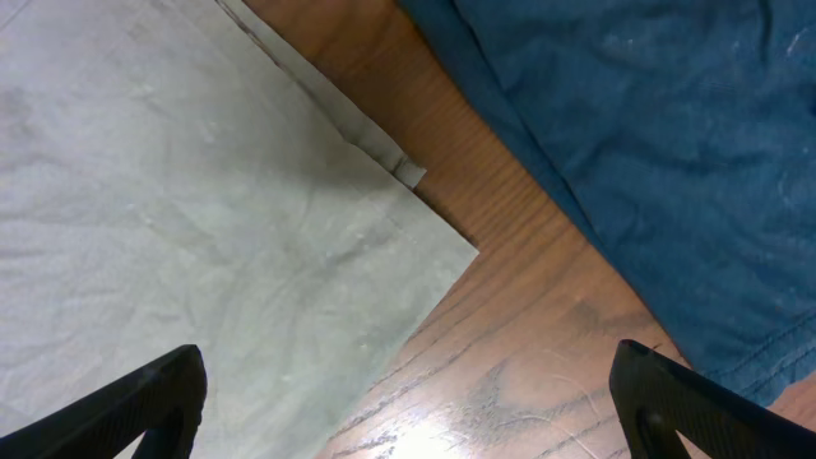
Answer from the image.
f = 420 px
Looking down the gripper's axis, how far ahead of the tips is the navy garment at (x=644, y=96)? The navy garment at (x=644, y=96) is 16.8 centimeters ahead.
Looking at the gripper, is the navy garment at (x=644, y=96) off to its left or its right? My answer: right.
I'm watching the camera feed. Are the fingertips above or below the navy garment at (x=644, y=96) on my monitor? In the image, the fingertips are below the navy garment at (x=644, y=96).
